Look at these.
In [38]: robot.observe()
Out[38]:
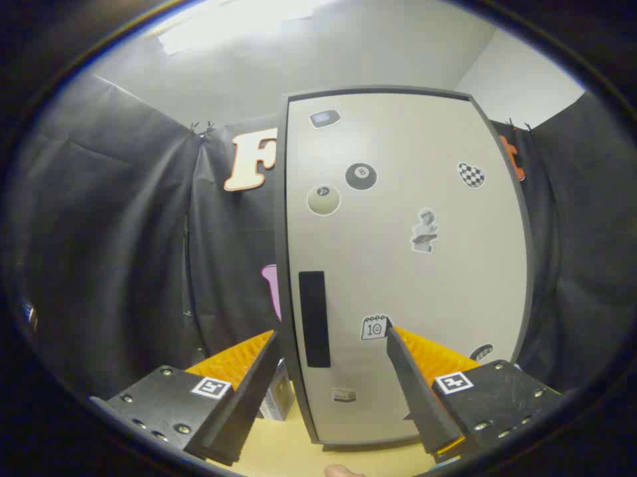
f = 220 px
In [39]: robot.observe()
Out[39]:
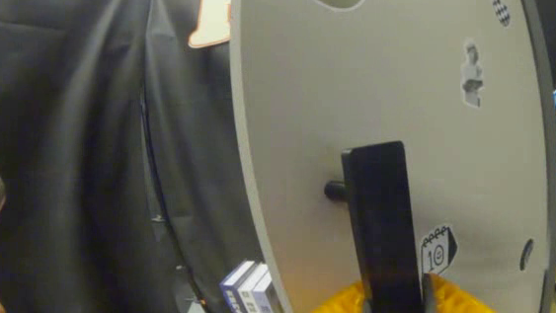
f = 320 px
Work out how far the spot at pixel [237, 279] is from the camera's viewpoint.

Roughly 668 mm

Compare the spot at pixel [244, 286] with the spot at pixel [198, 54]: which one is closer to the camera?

The spot at pixel [244, 286]

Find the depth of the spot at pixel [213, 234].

Roughly 907 mm

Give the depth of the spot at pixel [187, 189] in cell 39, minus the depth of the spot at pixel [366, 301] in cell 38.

649 mm

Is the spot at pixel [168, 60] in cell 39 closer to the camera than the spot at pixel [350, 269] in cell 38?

No

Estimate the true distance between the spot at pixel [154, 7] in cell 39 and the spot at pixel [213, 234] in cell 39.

Roughly 793 mm

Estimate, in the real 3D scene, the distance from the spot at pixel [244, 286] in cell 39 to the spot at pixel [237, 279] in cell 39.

Roughly 28 mm

